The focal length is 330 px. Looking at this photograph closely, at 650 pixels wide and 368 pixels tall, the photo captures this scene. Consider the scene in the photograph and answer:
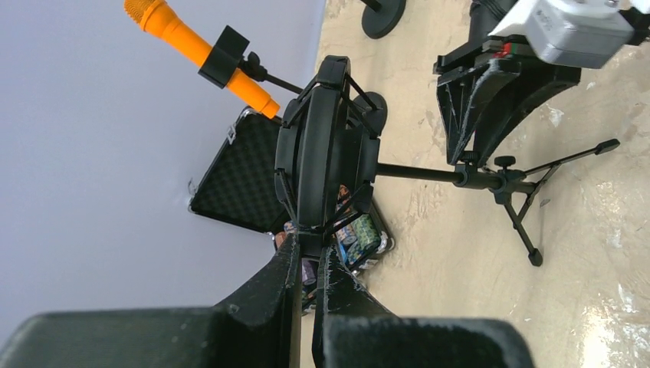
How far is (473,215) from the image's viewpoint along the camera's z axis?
48.1 centimetres

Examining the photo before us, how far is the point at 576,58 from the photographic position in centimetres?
19.2

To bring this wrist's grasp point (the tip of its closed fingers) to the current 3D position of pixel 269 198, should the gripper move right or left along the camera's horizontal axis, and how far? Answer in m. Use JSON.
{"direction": "left", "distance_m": 0.130}

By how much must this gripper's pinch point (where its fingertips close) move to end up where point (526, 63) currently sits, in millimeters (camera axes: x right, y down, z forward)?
(155, -117, 95)

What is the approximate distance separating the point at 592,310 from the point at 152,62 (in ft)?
2.674

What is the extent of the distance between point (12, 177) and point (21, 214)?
64 mm

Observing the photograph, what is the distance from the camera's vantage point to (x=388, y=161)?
62.0cm

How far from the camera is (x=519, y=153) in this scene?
1.458 ft

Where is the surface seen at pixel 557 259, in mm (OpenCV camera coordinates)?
(274, 88, 393)

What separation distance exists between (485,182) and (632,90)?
8.24 inches

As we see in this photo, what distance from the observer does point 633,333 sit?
13.18 inches

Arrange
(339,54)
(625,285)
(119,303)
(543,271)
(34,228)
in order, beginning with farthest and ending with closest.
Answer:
(339,54)
(119,303)
(34,228)
(543,271)
(625,285)

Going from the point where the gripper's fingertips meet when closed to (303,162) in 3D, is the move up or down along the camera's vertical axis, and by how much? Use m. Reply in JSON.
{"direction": "up", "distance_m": 0.033}

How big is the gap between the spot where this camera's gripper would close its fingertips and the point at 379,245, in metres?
0.426

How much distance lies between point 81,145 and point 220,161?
25.1 cm

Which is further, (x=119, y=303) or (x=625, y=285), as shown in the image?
(x=119, y=303)

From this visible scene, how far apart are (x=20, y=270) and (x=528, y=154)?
83.1 centimetres

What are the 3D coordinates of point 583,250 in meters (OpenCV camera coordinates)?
(0.293, 0.073, 0.376)

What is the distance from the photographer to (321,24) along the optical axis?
0.873m

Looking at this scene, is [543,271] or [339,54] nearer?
[543,271]

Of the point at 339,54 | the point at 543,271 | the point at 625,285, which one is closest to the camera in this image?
the point at 625,285

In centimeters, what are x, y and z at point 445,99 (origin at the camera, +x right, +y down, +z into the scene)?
(10.6, -8.1, 30.2)

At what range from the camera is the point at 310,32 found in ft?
2.894

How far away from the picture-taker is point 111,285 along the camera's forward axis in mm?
646

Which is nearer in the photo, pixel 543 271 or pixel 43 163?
pixel 543 271

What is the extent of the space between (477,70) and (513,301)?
31.4 centimetres

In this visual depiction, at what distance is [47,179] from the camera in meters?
0.578
